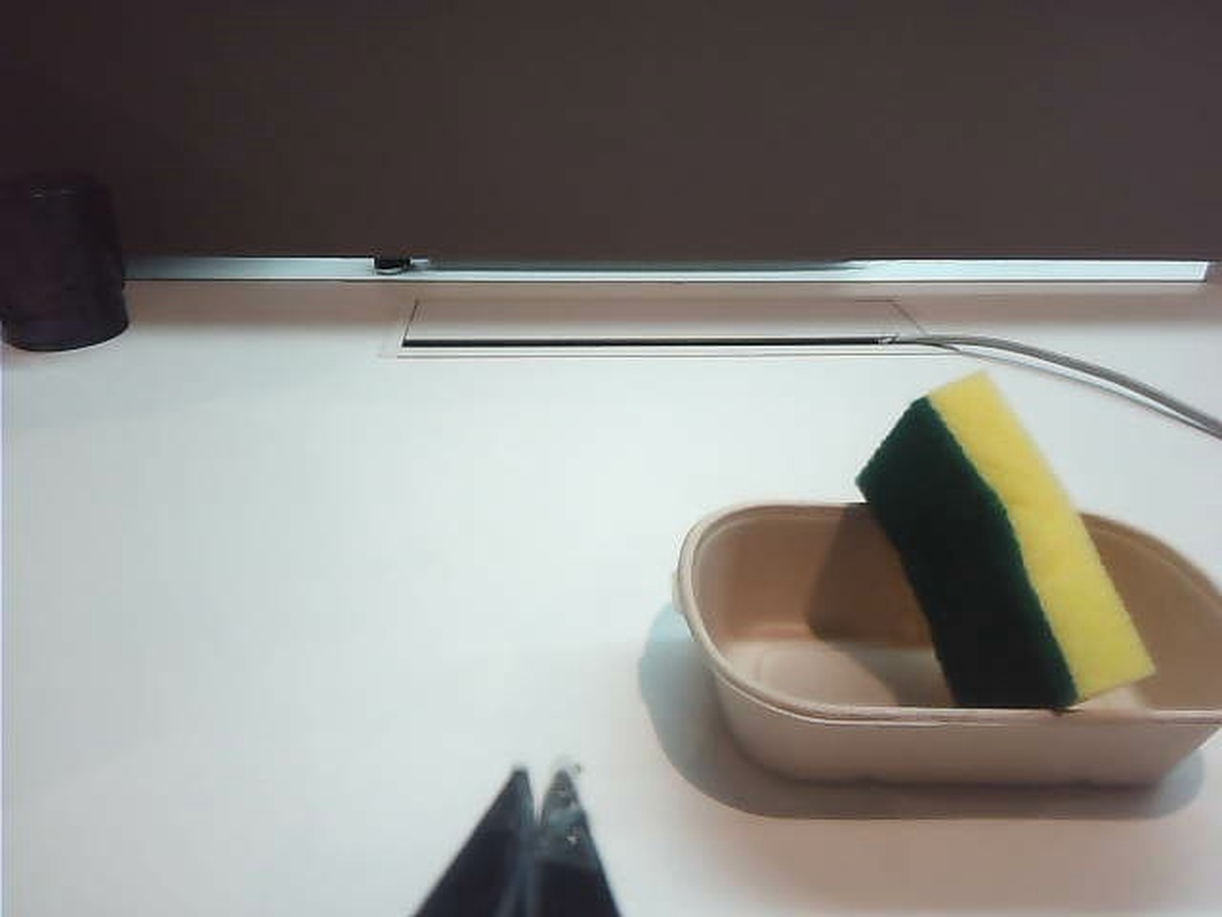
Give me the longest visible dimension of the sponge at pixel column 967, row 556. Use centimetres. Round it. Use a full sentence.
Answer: The overall length of the sponge at pixel column 967, row 556 works out to 10 cm.
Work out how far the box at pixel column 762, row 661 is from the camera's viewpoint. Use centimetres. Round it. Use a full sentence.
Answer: The camera is separated from the box at pixel column 762, row 661 by 33 cm.
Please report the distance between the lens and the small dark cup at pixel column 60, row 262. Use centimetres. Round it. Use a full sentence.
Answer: The distance from the camera to the small dark cup at pixel column 60, row 262 is 55 cm.
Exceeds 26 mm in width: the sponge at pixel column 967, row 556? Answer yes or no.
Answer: yes
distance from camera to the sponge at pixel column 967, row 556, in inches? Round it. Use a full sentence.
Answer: The sponge at pixel column 967, row 556 lies at roughly 11 in from the camera.
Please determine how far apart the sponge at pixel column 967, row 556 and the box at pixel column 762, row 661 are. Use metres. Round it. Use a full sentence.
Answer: The distance of the sponge at pixel column 967, row 556 from the box at pixel column 762, row 661 is about 0.09 m.
